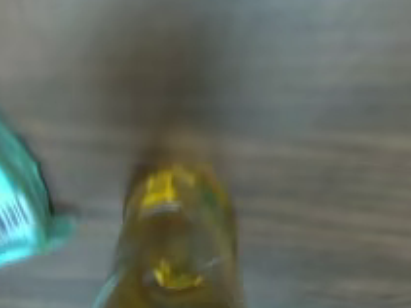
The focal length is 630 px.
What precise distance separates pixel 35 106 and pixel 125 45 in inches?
1.84

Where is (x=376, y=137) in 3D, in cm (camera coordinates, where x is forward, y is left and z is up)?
(27.5, -7.3, 0.7)

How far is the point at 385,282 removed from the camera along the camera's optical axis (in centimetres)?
28.9

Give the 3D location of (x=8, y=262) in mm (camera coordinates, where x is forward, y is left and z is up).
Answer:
(282, 89, -49)

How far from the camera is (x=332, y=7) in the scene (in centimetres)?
26.3

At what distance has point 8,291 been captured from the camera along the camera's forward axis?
28.5 centimetres

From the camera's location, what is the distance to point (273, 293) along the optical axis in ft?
0.948

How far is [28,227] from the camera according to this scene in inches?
10.20

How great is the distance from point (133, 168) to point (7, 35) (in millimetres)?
78

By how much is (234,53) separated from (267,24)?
0.018m

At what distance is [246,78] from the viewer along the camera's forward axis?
10.57 inches

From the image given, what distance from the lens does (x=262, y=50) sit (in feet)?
0.873

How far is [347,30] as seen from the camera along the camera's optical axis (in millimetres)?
265

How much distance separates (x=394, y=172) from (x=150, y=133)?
10.7 cm

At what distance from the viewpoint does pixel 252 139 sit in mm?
274

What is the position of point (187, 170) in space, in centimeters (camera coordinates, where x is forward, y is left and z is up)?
(27.3, 0.8, -0.7)

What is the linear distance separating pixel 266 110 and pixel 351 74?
0.128 feet

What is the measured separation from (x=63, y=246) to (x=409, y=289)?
0.157 meters
